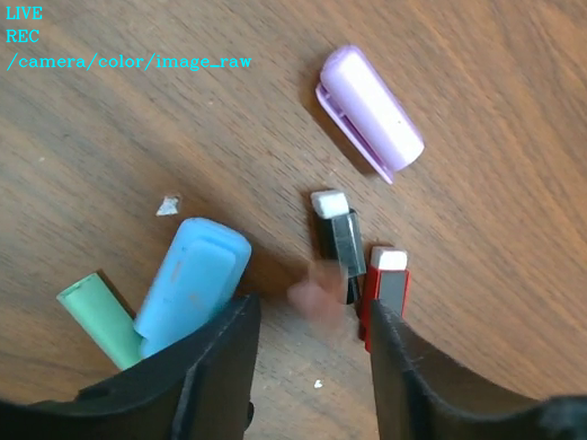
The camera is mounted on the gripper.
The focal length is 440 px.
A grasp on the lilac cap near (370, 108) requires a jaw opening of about 1.9 centimetres.
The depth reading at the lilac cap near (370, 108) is 13.4 centimetres.
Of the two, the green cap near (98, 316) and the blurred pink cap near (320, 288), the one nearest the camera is the green cap.
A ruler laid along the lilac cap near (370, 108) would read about 4.0 centimetres.
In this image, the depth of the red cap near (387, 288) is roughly 15.9 centimetres.
